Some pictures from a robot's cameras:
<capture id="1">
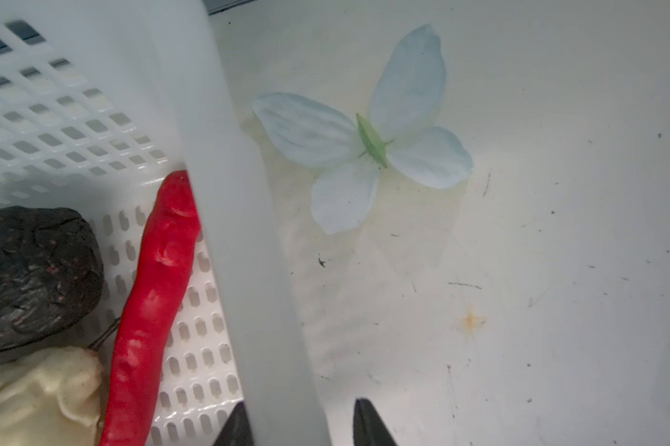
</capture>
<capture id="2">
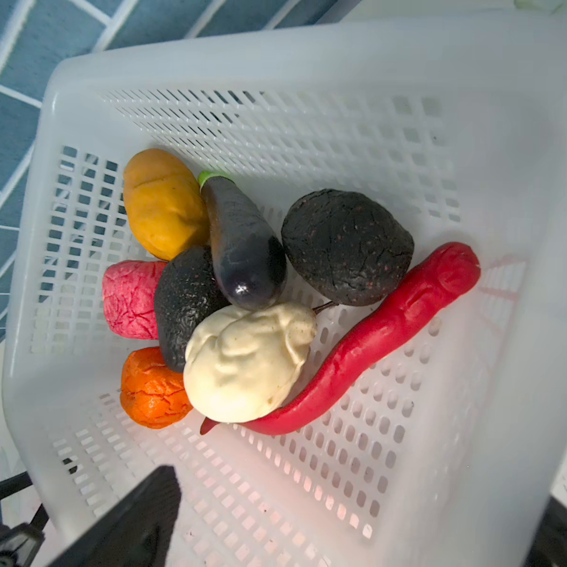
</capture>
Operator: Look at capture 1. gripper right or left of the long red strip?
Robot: right
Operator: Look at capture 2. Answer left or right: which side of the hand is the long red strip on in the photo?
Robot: right
